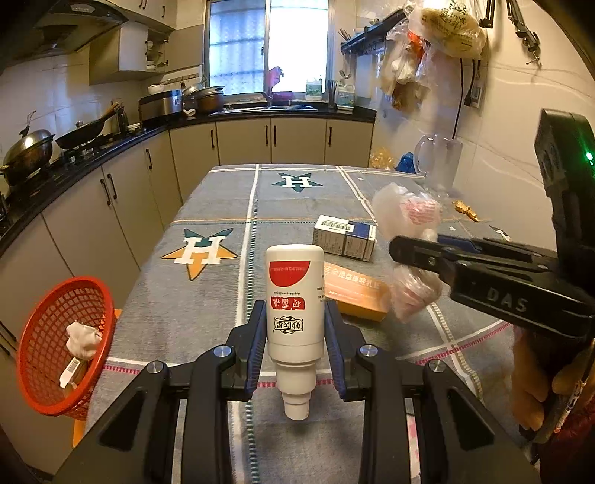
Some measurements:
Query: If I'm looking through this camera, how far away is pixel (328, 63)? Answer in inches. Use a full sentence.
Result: Looking through the camera, pixel (328, 63) is about 59.3 in away.
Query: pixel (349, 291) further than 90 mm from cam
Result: Yes.
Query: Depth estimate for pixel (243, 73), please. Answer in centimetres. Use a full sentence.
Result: Pixel (243, 73) is at a depth of 160.7 cm.
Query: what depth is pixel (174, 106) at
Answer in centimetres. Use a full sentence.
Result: Relative to the camera, pixel (174, 106) sits at a depth of 120.6 cm.
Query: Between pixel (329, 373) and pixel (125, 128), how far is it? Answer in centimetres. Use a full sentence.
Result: Pixel (125, 128) and pixel (329, 373) sit about 185.1 cm from each other.
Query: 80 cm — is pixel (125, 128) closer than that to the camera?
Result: No.
